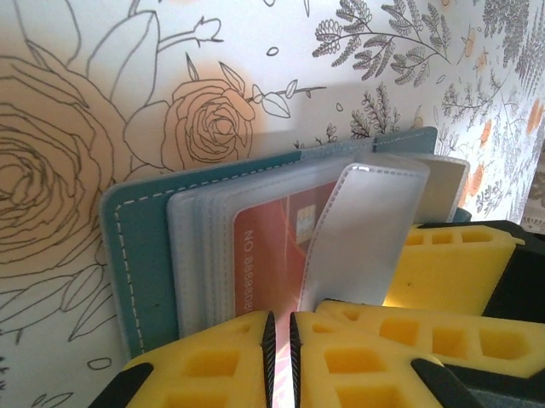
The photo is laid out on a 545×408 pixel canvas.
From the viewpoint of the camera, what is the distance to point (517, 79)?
0.280m

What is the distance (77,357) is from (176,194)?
0.139 ft

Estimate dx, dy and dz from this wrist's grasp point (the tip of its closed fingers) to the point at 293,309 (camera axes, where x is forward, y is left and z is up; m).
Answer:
(0.011, -0.004, 0.001)

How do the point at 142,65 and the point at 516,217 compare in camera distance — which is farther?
the point at 516,217

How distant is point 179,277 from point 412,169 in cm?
7.0

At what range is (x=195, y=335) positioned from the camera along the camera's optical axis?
0.075 meters

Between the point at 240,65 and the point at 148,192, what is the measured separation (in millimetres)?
40

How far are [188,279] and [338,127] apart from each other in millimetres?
75

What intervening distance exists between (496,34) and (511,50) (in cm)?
4.9

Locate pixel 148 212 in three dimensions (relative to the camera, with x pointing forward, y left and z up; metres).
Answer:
(0.070, 0.027, -0.002)

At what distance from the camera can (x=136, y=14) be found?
0.208 feet

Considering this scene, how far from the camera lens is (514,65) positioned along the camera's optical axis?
0.262 m

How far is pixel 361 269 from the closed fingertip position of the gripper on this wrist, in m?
0.035

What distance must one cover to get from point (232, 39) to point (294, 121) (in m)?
0.031

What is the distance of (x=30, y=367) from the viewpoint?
0.217 ft

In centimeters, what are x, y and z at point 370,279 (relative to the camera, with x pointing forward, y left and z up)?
(11.5, -3.3, -2.6)

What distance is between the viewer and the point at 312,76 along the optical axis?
10.2cm

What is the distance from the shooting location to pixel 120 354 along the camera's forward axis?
0.080m

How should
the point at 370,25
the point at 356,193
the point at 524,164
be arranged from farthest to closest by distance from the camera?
the point at 524,164, the point at 370,25, the point at 356,193

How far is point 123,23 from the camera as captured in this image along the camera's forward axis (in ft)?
0.204

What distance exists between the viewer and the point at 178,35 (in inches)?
2.76

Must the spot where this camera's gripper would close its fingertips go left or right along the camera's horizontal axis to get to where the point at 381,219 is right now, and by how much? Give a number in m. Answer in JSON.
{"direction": "right", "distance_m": 0.031}

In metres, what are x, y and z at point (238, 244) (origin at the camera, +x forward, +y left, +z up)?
(0.078, 0.009, -0.009)

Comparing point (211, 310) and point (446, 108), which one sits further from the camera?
point (446, 108)

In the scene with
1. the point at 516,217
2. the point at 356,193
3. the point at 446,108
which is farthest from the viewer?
the point at 516,217

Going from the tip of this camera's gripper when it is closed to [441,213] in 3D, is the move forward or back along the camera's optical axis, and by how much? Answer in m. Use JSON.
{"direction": "forward", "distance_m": 0.052}
